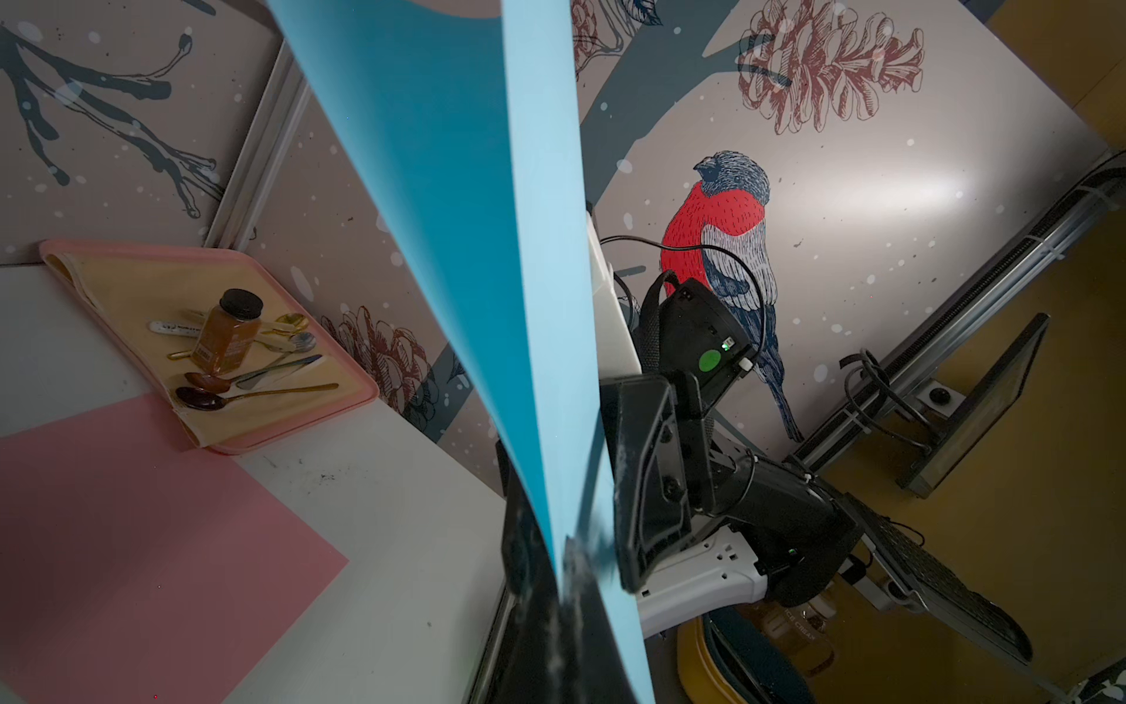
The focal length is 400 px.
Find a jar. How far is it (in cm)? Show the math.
Pixel: (232, 324)
Opposite edges: (208, 372), (248, 292)
Size in pixels = √((248 - 208)² + (372 - 292)²) = 89 px
Real size ≈ 11.2 cm
Distance = focal length · real size / size in pixels = 400 · 11.2 / 89 = 50.3 cm
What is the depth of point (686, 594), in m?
0.360
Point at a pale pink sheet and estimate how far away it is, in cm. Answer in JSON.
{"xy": [162, 570], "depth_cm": 35.4}
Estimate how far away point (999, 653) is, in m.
0.499
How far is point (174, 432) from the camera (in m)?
0.445
